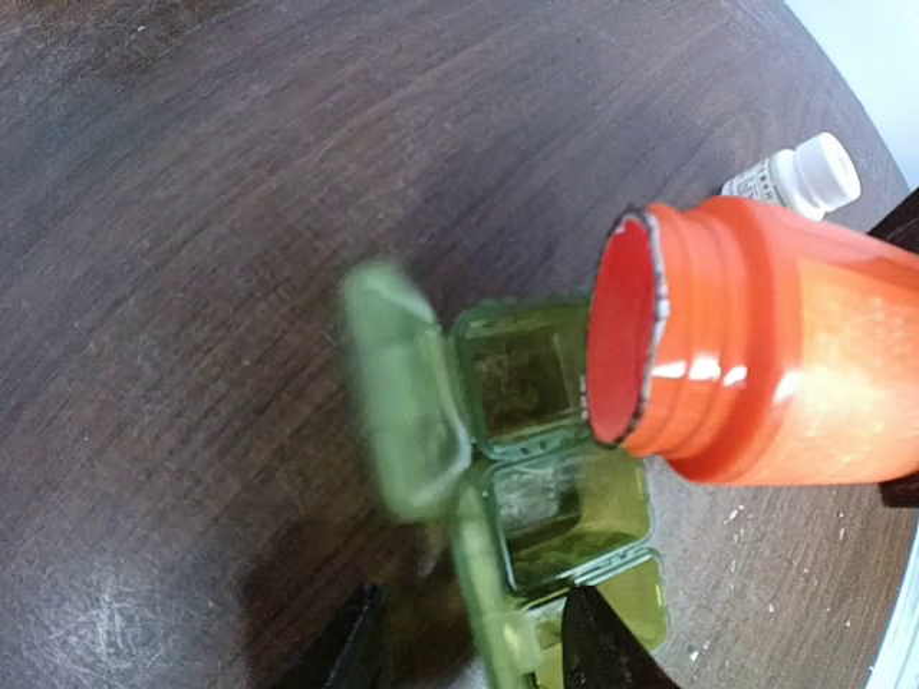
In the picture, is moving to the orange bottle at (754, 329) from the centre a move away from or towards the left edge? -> Away from
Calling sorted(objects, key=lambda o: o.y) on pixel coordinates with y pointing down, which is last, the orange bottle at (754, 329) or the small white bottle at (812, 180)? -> The orange bottle
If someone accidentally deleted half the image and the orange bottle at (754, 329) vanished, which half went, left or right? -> Right
